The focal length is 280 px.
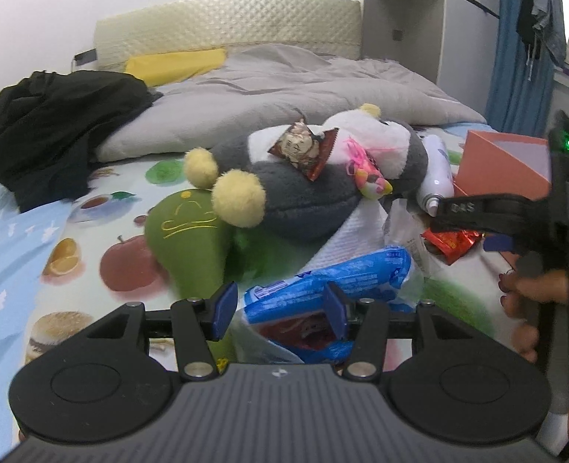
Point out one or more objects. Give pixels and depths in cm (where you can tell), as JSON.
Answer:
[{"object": "green plush", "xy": [189, 227], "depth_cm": 25.1}, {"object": "pink toy", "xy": [368, 175], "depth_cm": 24.8}, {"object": "small brown snack packet", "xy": [303, 149], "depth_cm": 22.8}, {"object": "grey duvet", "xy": [281, 90]}, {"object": "blue snack packet", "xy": [362, 275], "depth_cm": 18.0}, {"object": "grey-and-white penguin plush", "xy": [318, 183], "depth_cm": 23.7}]

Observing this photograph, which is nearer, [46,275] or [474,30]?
[46,275]

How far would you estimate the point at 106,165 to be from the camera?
0.47 meters

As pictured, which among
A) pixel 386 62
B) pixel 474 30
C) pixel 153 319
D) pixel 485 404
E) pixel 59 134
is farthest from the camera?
pixel 474 30

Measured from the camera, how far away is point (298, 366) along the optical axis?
0.06 meters

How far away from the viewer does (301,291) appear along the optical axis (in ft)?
0.52

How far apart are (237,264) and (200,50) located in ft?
5.60

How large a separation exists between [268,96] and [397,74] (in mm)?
873

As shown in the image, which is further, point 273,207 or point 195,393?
point 273,207

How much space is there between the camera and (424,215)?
1.157ft

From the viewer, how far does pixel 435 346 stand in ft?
0.21

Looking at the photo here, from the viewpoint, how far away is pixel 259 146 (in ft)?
0.96

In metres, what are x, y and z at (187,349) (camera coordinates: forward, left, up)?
(0.069, 0.027, -0.033)

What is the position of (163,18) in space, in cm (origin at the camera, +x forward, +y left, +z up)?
(122.3, 75.1, 132.3)

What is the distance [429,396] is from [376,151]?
0.990 feet

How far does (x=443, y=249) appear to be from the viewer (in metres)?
0.29

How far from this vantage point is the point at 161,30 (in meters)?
1.27

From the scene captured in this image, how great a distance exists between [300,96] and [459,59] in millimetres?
1855
